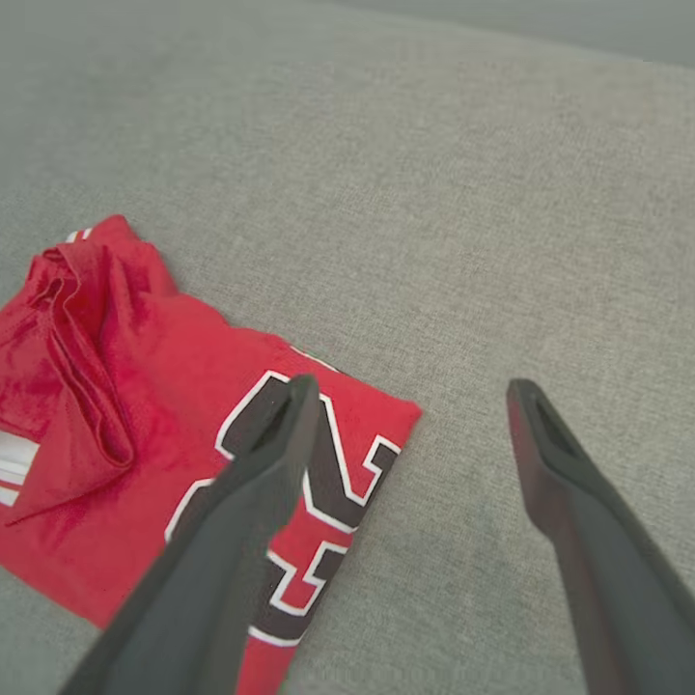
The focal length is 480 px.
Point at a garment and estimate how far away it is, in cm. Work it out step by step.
Location: (101, 397)
Edge pixels: (63, 604), (222, 317)
Size in pixels = √((222 - 63)² + (604 - 317)²) = 328 px
True size ≈ 15.6 cm
Distance from the camera = focal length · true size / size in pixels = 480 · 15.6 / 328 = 22.8 cm
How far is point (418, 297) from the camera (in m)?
0.244
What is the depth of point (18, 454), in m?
0.227
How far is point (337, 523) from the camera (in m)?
0.190
